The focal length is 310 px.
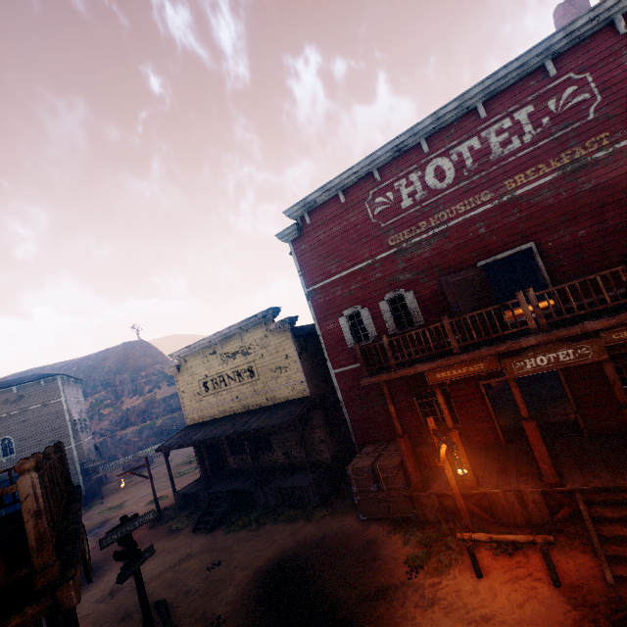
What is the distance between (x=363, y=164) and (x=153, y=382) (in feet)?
191

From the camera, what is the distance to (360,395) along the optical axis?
13.8 metres

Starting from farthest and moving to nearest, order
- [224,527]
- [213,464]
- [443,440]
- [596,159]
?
[213,464], [224,527], [596,159], [443,440]

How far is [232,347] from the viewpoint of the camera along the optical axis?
1762 cm

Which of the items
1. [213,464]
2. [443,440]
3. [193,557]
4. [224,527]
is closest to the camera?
[443,440]

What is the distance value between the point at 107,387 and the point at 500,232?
6929 cm

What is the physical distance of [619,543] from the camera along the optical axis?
6.63 meters

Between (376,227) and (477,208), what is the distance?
371 cm

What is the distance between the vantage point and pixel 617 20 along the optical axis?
29.0 feet

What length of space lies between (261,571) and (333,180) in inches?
578

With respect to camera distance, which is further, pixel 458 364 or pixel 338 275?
pixel 338 275

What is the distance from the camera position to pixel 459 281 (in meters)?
10.8

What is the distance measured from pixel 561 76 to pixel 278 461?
18996 millimetres

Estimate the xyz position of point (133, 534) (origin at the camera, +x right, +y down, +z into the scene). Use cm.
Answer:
(-958, 1177, 1670)

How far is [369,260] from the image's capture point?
43.3ft

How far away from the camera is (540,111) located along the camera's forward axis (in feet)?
32.7

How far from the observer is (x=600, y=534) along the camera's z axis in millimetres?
6816

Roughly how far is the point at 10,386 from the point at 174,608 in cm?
2558

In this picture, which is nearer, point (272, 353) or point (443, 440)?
point (443, 440)

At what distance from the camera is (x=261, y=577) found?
9.84 m

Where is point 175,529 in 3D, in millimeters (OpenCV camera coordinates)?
(-6819, 10702, 15531)

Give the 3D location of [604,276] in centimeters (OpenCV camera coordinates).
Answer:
(873, -110, 939)

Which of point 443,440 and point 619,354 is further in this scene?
point 619,354
